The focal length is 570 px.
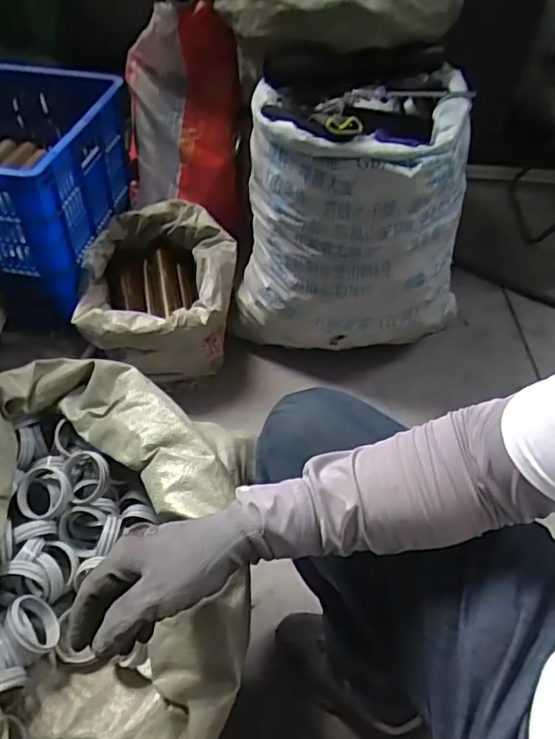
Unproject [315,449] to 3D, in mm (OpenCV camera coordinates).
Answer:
(37, 79, 565)

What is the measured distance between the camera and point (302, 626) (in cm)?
84.7

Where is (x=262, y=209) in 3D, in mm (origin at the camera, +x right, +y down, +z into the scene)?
(-28, -297, 1057)

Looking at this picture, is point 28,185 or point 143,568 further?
point 28,185

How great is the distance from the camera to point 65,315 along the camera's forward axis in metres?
1.256

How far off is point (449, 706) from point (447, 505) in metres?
0.163

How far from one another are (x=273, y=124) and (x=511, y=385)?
756 millimetres

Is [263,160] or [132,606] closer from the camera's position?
[132,606]

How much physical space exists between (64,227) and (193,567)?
89.9cm

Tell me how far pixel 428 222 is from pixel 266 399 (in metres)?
0.473

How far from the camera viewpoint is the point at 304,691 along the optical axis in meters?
0.813

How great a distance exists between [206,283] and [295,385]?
282 mm

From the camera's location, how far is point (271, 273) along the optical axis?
111.5 centimetres

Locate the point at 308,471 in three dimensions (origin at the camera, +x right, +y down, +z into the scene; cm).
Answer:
(2.6, 8.8, 48.7)

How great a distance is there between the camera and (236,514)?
0.463m

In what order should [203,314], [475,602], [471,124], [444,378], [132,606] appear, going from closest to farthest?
[132,606] → [475,602] → [471,124] → [203,314] → [444,378]

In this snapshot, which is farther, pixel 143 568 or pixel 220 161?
pixel 220 161

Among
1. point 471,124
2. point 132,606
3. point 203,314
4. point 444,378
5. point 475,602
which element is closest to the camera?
point 132,606

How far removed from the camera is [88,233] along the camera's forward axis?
1.222 meters

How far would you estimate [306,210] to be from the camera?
0.983 m

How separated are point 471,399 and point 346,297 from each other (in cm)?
40.1

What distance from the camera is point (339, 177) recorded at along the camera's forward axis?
914mm

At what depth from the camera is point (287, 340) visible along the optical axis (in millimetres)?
1210
